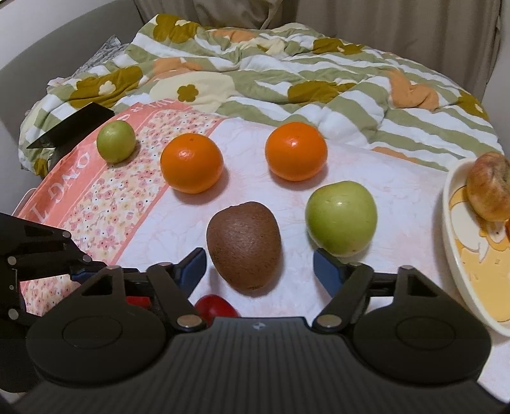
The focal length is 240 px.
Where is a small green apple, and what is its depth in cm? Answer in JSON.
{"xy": [115, 141], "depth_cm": 23.5}
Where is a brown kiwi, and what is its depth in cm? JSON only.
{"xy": [243, 233], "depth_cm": 15.4}
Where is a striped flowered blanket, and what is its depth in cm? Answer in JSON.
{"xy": [367, 98], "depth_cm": 54.5}
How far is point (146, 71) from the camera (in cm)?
76.2
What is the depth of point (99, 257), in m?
0.186
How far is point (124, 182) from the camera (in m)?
0.238
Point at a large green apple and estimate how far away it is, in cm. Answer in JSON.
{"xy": [340, 213], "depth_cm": 15.1}
